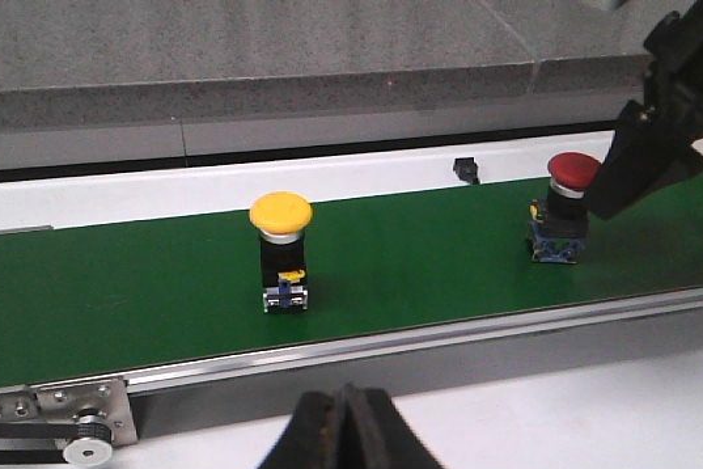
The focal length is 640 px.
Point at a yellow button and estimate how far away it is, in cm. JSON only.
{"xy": [279, 212], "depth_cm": 37.6}
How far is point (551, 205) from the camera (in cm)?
44.4
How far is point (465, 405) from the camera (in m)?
0.461
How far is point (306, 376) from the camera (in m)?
0.475
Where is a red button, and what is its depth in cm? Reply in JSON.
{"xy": [572, 170], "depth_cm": 42.6}
